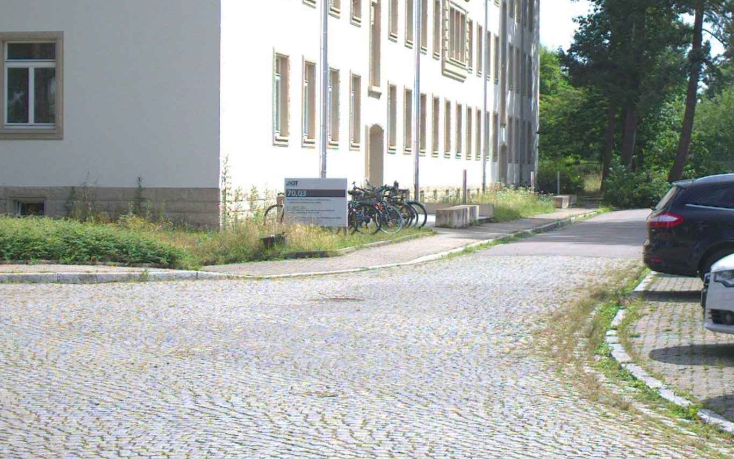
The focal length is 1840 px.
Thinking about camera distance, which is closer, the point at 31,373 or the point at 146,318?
the point at 31,373

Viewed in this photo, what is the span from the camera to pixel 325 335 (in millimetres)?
16898

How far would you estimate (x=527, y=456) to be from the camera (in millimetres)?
10061

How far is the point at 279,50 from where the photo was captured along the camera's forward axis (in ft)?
136

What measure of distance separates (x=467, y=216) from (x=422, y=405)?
35922 millimetres

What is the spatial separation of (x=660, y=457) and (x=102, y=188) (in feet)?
96.4

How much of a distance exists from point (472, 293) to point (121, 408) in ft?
38.3

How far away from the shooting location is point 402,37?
56437 mm

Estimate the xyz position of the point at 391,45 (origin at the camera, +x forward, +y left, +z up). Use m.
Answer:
(55.25, -0.73, 5.50)

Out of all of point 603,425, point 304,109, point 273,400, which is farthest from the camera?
point 304,109

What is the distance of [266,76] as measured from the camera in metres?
40.3

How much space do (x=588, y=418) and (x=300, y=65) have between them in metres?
32.7

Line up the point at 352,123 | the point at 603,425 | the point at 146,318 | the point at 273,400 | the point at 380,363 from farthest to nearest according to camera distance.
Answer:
the point at 352,123 > the point at 146,318 > the point at 380,363 > the point at 273,400 > the point at 603,425

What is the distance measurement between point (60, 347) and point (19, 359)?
37.0 inches

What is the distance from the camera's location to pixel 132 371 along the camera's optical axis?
1368 centimetres

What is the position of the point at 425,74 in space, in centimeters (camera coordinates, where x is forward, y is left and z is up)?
(6050, -192, 505)

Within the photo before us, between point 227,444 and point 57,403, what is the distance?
2202 millimetres

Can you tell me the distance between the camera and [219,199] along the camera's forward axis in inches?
1499

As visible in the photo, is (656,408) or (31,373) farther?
(31,373)

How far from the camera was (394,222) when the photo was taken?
1597 inches

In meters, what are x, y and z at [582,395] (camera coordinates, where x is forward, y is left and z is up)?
(12.89, -1.51, -1.15)

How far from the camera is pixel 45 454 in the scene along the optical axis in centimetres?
973

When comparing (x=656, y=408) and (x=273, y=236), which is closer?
(x=656, y=408)
